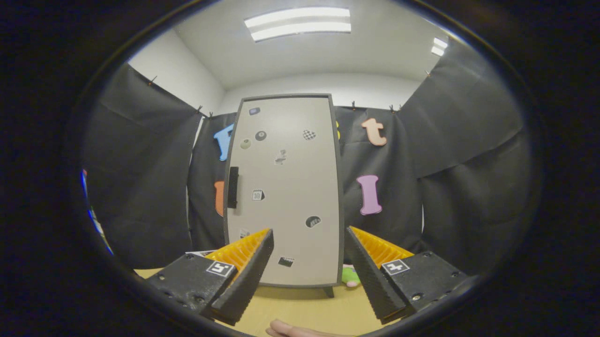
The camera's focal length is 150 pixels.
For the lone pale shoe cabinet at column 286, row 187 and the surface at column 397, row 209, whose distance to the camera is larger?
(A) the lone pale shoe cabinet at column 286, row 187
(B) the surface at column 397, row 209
(B) the surface at column 397, row 209
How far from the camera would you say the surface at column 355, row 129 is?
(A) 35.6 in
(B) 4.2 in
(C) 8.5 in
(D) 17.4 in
(A) 35.6 in
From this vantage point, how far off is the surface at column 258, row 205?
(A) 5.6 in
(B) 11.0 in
(B) 11.0 in
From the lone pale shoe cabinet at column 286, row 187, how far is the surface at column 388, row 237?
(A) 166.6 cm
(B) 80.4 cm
(B) 80.4 cm
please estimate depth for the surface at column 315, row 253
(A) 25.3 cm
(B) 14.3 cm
(A) 25.3 cm
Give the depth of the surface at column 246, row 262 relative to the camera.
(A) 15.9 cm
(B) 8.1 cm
(B) 8.1 cm
